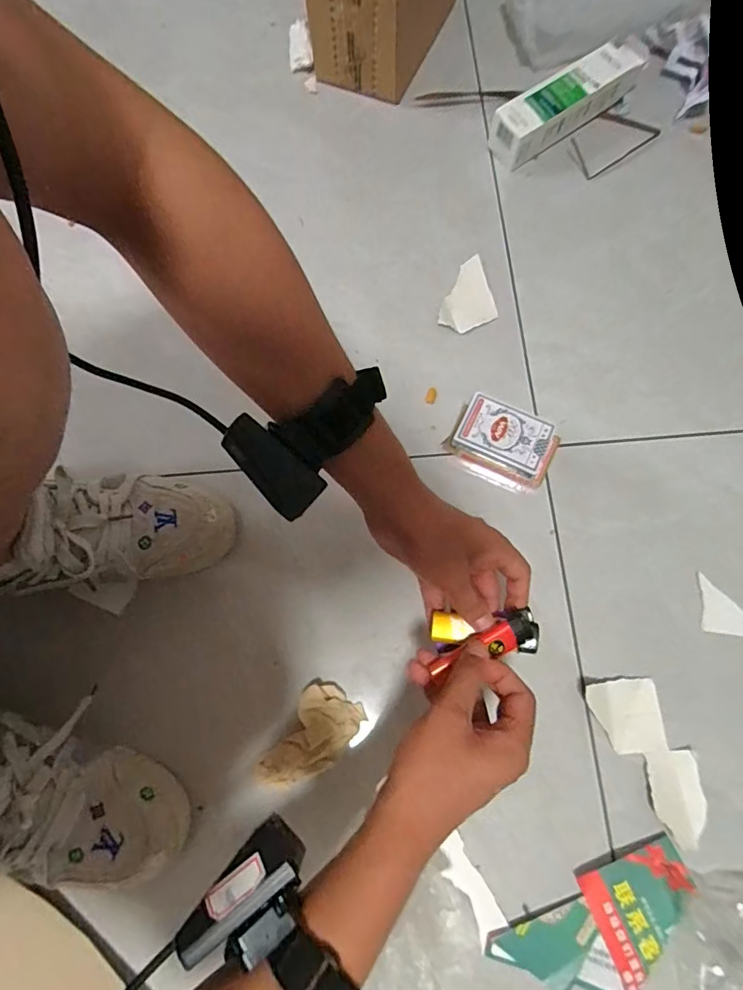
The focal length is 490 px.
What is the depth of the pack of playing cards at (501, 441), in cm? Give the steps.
Edges: (456, 423), (549, 466)
Real size ≈ 10.5 cm
Apparent size = √((549 - 456)² + (466 - 423)²) = 102 px
Depth = focal length × real size / apparent size = 490 × 10.5 / 102 = 50.4 cm
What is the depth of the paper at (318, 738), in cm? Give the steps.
Edges: (335, 683), (266, 784)
Real size ≈ 11.0 cm
Apparent size = √((335 - 266)² + (784 - 683)²) = 122 px
Depth = focal length × real size / apparent size = 490 × 11.0 / 122 = 44.2 cm
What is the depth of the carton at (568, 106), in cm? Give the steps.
Edges: (490, 149), (643, 54)
Real size ≈ 22.1 cm
Apparent size = √((643 - 490)² + (149 - 54)²) = 180 px
Depth = focal length × real size / apparent size = 490 × 22.1 / 180 = 60.2 cm
